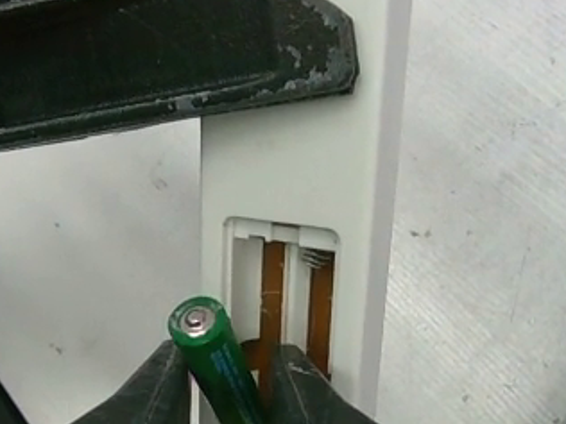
Input: Camera-to-spot at <446, 76> range, in centimeters? Answer in JSON.
Output: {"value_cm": 38.4}
Input: depth from camera for the spot at <224, 317>
Measure in centimeters. Answer in JSON.
Output: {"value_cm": 13.4}
Input: Compare the depth of the spot at <536, 299> and the spot at <27, 167>; which is closer to the camera? Answer in JSON.
Output: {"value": "spot at <536, 299>"}
Input: I need to know: is the spot at <38, 301> over 20 centimetres from the camera? Answer in JSON.
Output: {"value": true}
Input: is the spot at <36, 195> closer than 20 centimetres to the camera
Answer in JSON.
Output: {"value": false}
Input: Tell me how far it is between the spot at <36, 195> and the spot at <536, 299>. Measure in centimeters. Answer in JSON.
Output: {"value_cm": 27.8}
Input: Let me know the depth of the spot at <522, 251>. Measure in centimeters. Answer in JSON.
Output: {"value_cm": 34.2}
